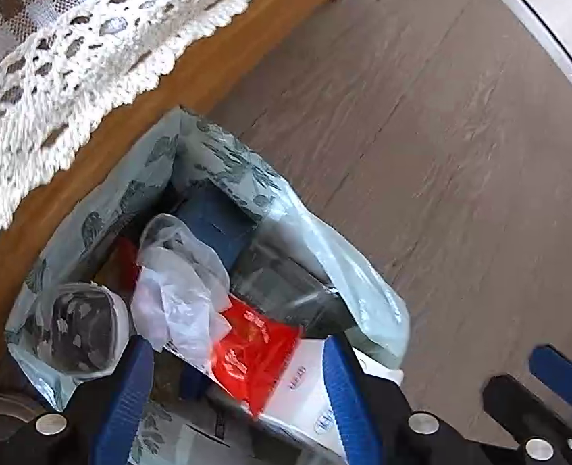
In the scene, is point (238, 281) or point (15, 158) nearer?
point (15, 158)

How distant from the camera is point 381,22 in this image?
0.66 metres

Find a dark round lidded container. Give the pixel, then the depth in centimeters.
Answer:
(82, 331), 25.5 centimeters

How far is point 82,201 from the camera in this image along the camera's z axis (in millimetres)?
226

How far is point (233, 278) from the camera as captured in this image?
1.178ft

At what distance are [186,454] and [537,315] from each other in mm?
690

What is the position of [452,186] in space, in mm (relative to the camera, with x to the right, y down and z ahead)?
(273, -75, 642)

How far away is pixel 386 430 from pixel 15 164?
106mm

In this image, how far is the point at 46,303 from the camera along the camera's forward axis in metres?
0.24

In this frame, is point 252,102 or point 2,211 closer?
point 2,211

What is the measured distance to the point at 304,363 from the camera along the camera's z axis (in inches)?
11.30

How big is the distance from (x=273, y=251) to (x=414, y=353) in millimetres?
329

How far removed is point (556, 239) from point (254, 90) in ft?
2.19

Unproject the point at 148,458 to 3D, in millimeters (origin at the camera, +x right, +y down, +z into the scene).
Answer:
(-88, 152, 238)

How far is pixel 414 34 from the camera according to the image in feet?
2.24

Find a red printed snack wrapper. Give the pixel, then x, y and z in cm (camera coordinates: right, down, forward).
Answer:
(254,351), at (-2.1, 8.5, 28.8)

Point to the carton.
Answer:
(302, 385)

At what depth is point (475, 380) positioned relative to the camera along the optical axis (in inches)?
23.70

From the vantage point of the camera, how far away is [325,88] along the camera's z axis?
1.912 ft

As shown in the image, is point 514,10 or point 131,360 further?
point 514,10
